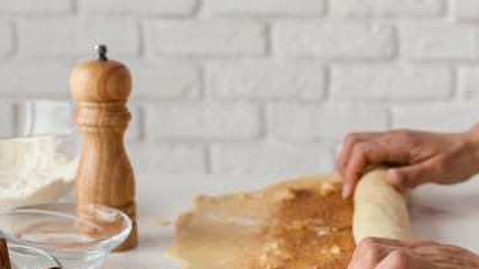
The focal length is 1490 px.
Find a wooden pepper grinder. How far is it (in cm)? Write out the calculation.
Position in the image: (103, 137)
Opposite edges: (95, 46), (116, 248)
Size in pixels = sqrt((116 - 95)^2 + (248 - 46)^2) = 203 px
True size ≈ 20.4 cm
Distance from the camera = focal length * true size / size in pixels = 1490 * 20.4 / 203 = 149.7 cm
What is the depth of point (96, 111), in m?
1.49
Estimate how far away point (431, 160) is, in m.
1.70
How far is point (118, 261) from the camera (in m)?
1.50
